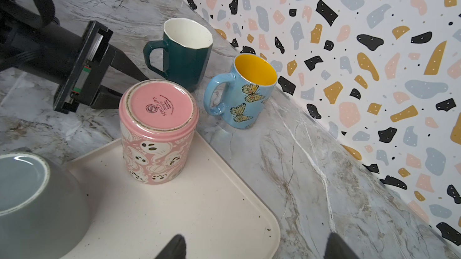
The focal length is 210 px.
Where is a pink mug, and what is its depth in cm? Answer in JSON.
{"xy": [158, 139], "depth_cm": 23.2}
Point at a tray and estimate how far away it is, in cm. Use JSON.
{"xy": [194, 231], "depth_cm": 28.9}
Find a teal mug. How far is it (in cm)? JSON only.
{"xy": [184, 57], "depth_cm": 35.7}
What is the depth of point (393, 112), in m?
0.460
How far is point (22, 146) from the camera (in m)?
0.277
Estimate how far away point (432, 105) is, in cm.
41.3
